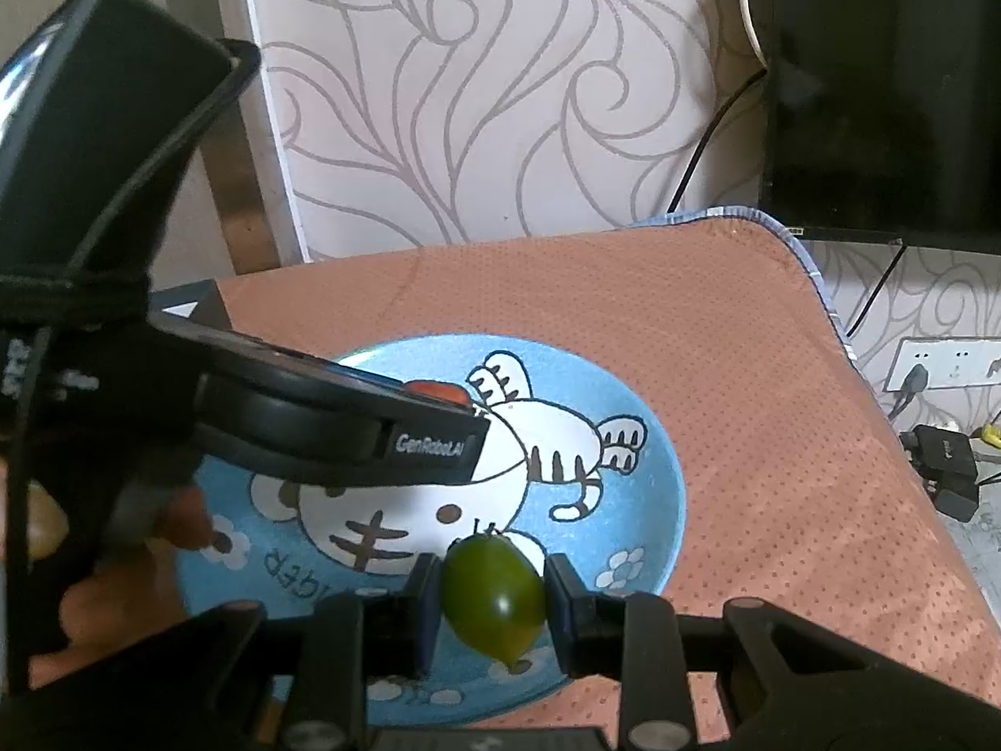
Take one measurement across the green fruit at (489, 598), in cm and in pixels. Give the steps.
Real span ≈ 2.4 cm
Endpoints: (456, 632), (527, 561)
Span in the image = sqrt((527 - 456)^2 + (632 - 561)^2) = 100 px
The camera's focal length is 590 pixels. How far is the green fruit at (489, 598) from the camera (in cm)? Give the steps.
Distance from the camera = focal length * real span / span in the image = 590 * 2.4 / 100 = 14.2 cm
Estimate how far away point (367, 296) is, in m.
0.417
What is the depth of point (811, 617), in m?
0.194
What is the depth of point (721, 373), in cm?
31.5
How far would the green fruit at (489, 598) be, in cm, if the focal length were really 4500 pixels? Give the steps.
Distance from the camera = focal length * real span / span in the image = 4500 * 2.4 / 100 = 108.0 cm
